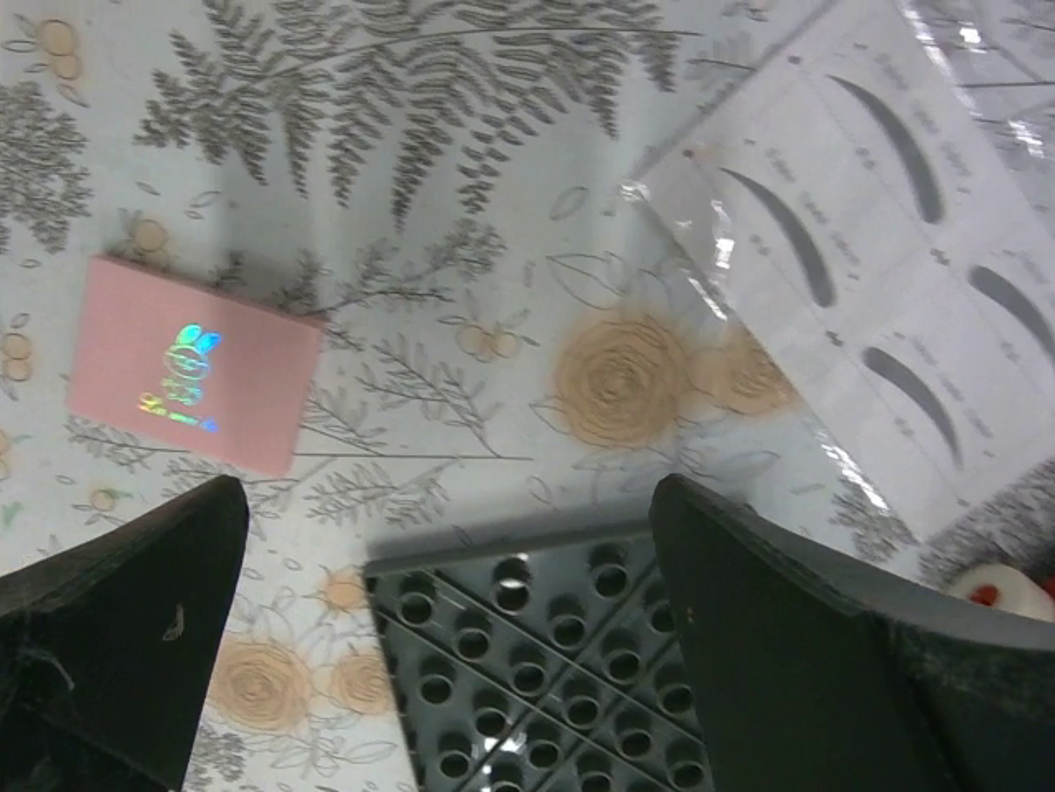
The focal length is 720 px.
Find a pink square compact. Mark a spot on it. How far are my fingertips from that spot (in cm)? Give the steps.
Where the fingertips would meet: at (448, 492), depth ≈ 14.9 cm
Pink square compact: at (195, 362), depth ≈ 21.8 cm
Forward = object depth - fingertip depth = 21.8 - 14.9 = 6.9 cm
Right of the fingertips ≈ -7.8 cm
Down from the fingertips ≈ -3.1 cm
Distance = √(forward² + right² + down²) = √(6.9² + (-7.8)² + (-3.1)²) = 10.9 cm
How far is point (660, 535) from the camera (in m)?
0.146
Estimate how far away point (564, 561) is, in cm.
23.1
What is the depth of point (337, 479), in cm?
23.8
